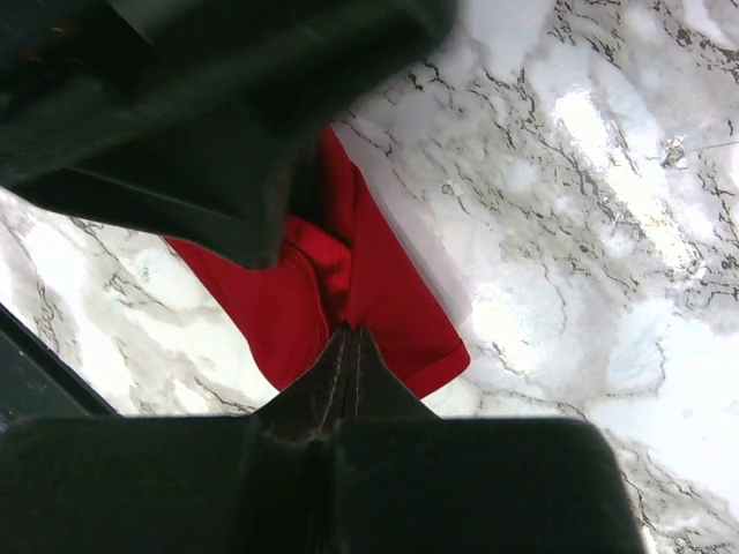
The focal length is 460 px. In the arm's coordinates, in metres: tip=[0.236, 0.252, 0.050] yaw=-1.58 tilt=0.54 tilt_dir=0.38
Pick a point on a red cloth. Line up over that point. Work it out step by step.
Red cloth: at (344, 270)
Going straight down, the gripper lands at: (377, 296)
Gap right in the image ≈ -0.006 m
Gap up in the image ≈ 0.020 m
Image right, in the arm's axes = (cos(yaw), sin(yaw)) = (cos(-1.58), sin(-1.58)) = (-0.009, -1.000)
Image up, in the arm's axes = (-sin(yaw), cos(yaw)) = (1.000, -0.009)
Move = gap right · image right + gap up · image up = -0.006 · (-0.009, -1.000) + 0.020 · (1.000, -0.009) = (0.020, 0.006) m
Goal = tip + move = (0.236, 0.252) + (0.020, 0.006) = (0.256, 0.258) m
Distance to move = √(0.020² + 0.006²) = 0.021 m
Lined up to begin with (within 0.02 m)? 0.021 ≥ 0.02, so no
